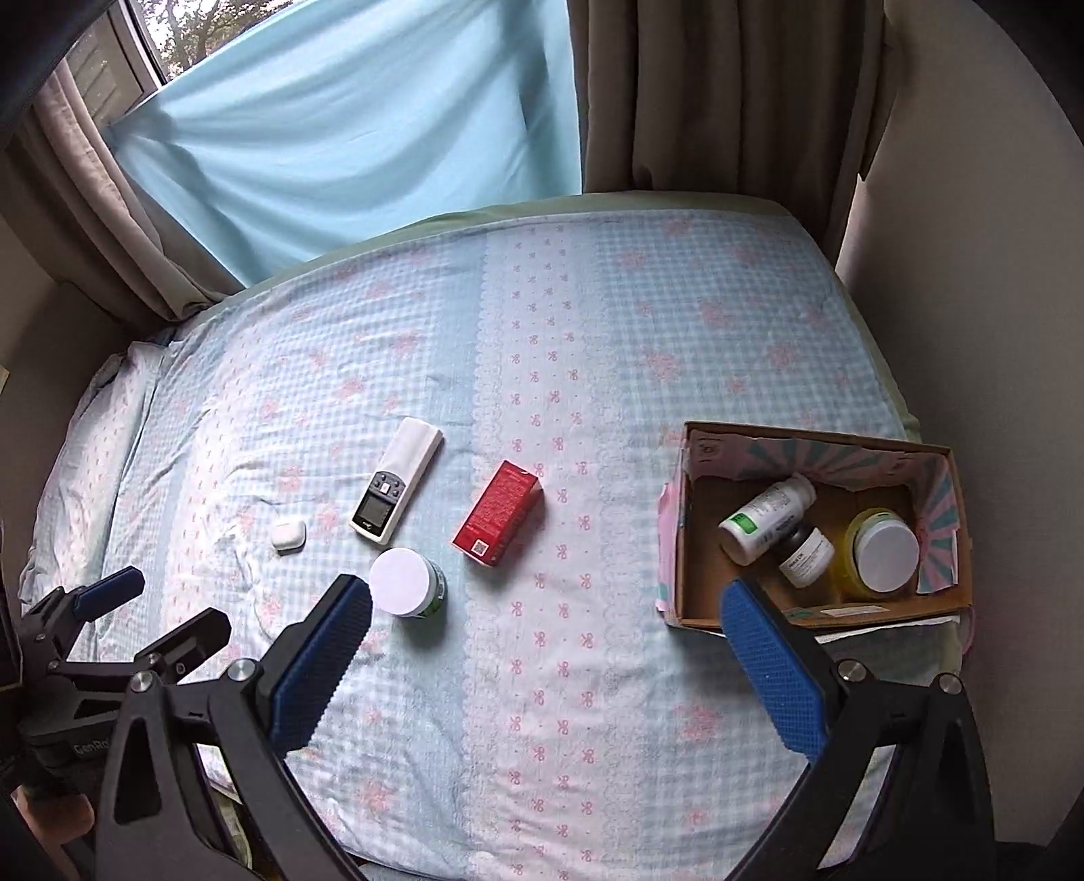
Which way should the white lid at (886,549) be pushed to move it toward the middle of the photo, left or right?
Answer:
left
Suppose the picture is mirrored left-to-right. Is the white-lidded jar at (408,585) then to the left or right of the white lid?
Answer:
right
